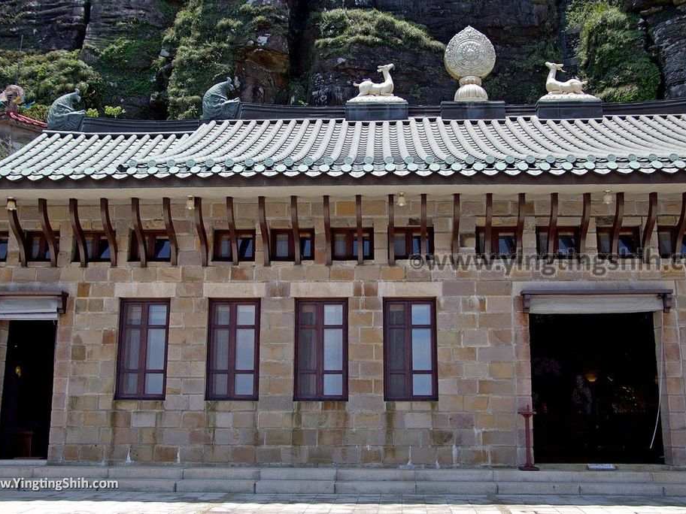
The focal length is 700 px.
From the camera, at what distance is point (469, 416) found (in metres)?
10.6

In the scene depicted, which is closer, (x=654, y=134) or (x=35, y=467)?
(x=35, y=467)

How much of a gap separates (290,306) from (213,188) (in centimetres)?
224

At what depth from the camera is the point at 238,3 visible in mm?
37807

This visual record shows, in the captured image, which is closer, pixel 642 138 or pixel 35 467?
pixel 35 467

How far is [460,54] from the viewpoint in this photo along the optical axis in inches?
616

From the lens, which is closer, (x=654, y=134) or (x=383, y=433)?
(x=383, y=433)

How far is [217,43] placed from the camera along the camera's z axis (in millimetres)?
36618

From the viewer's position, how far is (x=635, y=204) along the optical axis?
11060mm

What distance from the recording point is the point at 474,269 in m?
11.0

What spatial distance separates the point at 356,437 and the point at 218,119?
24.7 feet

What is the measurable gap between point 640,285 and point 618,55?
2770 centimetres

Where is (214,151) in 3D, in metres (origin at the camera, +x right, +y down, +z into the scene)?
(-2.17, -1.79, 11.89)

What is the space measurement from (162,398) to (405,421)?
382 centimetres

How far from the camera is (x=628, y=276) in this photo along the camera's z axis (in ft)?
35.9

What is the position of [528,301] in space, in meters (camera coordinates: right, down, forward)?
(2.83, 0.68, 10.72)

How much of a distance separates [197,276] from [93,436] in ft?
9.61

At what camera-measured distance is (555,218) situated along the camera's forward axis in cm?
1068

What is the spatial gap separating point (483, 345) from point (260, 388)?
11.5 feet

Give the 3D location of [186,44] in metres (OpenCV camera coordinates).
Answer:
(-8.36, -11.33, 37.37)

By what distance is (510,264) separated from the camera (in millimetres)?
11050
